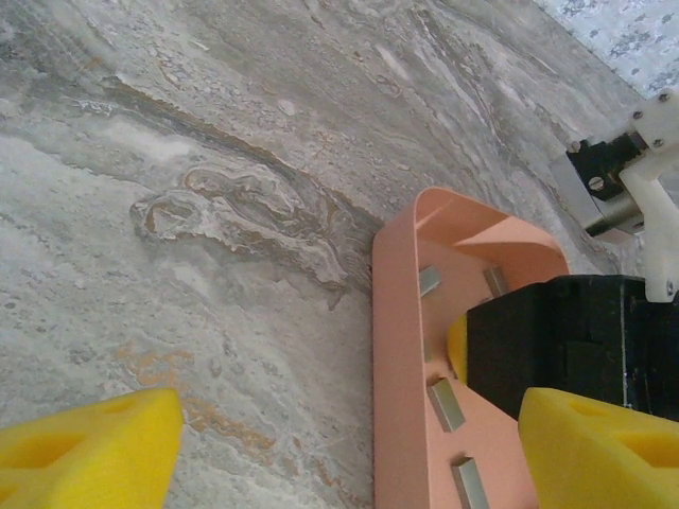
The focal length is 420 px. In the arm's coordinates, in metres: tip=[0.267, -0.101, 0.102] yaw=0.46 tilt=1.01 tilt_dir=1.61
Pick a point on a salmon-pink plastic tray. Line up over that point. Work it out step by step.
Salmon-pink plastic tray: at (447, 232)
Going straight down, the gripper lands at: (222, 426)
Gap right in the picture ≈ 0.117 m
Gap up in the picture ≈ 0.113 m
Picture right, in the arm's axes = (cos(yaw), sin(yaw)) = (cos(0.46), sin(0.46)) = (0.896, 0.444)
Picture up, in the arm's axes = (-sin(yaw), cos(yaw)) = (-0.444, 0.896)
Move = gap right × picture right + gap up × picture up = 0.117 × (0.896, 0.444) + 0.113 × (-0.444, 0.896) = (0.055, 0.153) m
Goal = tip + move = (0.267, -0.101) + (0.055, 0.153) = (0.322, 0.052) m
Length of the move = √(0.055² + 0.153²) = 0.163 m
Lined up before moving (within 0.02 m)? 0.163 ≥ 0.02, so no
